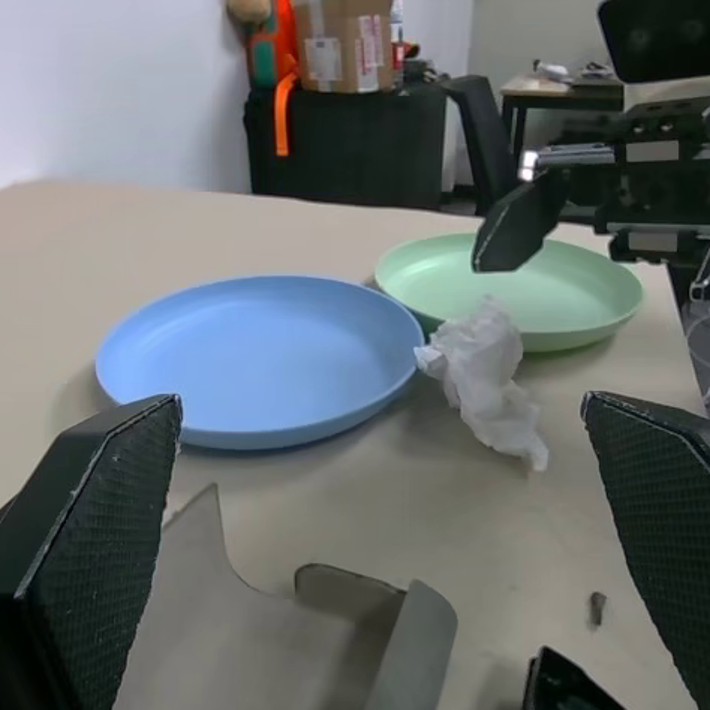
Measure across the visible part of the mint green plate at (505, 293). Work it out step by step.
Actual span ~ 18.7 cm
Edges: (378, 284), (640, 303)
Span in the image = sqrt((640 - 378)**2 + (303 - 284)**2) = 263 px
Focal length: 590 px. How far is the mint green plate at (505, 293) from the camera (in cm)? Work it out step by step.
Distance = focal length * actual span / span in the image = 590 * 18.7 / 263 = 42.0 cm
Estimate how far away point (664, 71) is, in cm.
22.3
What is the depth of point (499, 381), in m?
0.30
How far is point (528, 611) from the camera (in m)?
0.21
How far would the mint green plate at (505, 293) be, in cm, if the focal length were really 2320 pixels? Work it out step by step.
Distance = focal length * actual span / span in the image = 2320 * 18.7 / 263 = 165.0 cm
